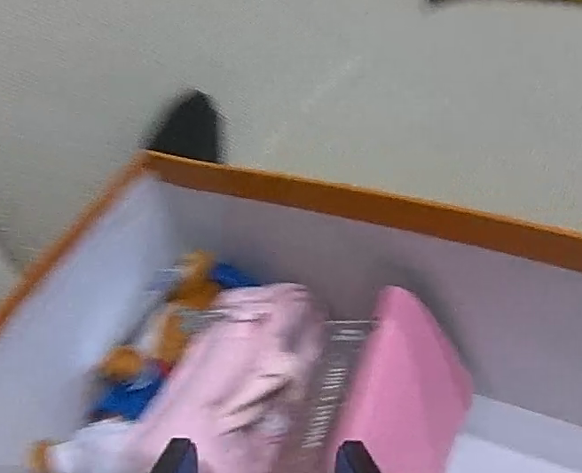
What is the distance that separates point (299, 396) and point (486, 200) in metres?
0.20

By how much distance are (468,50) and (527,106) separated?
99mm

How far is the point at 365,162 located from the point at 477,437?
0.23 m

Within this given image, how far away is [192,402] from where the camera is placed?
0.21 meters

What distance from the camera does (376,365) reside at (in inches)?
8.27

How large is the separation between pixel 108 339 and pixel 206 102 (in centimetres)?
20.7

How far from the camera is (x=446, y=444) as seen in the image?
0.797ft

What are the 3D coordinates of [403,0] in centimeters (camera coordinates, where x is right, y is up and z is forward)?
(10.2, 21.7, 57.5)

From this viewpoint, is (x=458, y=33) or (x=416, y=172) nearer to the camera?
(x=416, y=172)

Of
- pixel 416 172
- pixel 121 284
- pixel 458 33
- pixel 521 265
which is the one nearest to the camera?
pixel 521 265

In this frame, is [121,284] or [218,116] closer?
[121,284]

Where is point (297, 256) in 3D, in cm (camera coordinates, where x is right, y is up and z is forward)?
(0.3, -0.8, 25.8)

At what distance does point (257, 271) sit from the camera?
27.3 centimetres

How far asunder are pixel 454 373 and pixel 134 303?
13.3cm

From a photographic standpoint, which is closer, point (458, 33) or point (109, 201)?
point (109, 201)

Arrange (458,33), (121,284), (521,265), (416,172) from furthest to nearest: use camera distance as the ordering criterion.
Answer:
(458,33) → (416,172) → (121,284) → (521,265)

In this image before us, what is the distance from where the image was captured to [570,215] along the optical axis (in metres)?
0.35

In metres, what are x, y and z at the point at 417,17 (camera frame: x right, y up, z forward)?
(0.115, 0.203, 0.580)

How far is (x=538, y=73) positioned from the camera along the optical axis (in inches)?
18.06

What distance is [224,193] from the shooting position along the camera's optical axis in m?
0.26

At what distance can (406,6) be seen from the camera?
0.58 metres

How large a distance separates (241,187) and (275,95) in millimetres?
239

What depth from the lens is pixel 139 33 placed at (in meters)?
0.39
